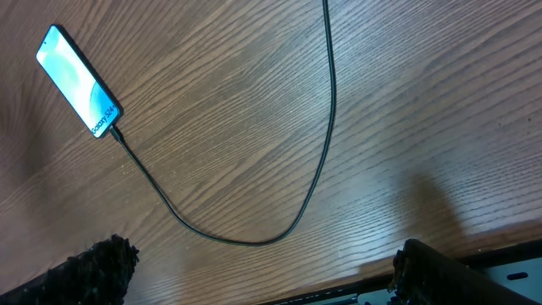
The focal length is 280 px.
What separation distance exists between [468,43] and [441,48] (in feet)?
0.067

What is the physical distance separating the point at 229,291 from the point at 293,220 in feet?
0.583

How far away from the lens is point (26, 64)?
43.5 cm

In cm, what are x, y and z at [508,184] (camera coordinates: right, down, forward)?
(22.7, 3.1, 25.7)

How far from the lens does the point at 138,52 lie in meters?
0.356

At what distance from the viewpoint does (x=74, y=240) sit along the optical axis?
0.529m

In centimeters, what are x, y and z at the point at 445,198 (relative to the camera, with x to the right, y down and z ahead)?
(18.2, 4.9, 28.1)

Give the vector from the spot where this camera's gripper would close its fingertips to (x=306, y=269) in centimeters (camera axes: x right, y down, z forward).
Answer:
(5.0, 12.2, 26.9)

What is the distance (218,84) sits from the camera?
0.330 meters

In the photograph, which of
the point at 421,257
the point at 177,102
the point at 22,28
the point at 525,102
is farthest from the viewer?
the point at 22,28

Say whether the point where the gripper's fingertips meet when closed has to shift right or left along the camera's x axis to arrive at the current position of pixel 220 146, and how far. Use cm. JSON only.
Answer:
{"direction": "left", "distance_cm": 6.1}

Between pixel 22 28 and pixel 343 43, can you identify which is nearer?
pixel 343 43

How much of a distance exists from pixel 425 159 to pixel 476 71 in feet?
0.296

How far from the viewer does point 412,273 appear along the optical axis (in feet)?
0.291

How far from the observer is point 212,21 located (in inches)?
12.22

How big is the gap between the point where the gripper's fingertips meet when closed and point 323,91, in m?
0.227

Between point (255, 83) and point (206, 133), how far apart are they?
0.095m

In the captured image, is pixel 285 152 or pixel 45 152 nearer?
pixel 285 152

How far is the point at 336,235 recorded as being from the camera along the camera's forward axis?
33.5 cm

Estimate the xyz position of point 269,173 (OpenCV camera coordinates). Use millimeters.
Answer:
(1, 27, 341)

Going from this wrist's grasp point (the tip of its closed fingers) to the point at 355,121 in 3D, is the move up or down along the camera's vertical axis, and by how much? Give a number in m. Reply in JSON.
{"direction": "up", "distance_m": 0.066}

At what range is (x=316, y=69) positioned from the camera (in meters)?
0.287

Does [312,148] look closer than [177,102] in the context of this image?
Yes

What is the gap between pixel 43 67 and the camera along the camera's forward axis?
412 mm

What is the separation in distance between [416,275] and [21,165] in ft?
2.206

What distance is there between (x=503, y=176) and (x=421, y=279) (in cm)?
24.7

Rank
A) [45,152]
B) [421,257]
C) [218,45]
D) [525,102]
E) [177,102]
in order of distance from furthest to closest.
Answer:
1. [45,152]
2. [177,102]
3. [218,45]
4. [525,102]
5. [421,257]
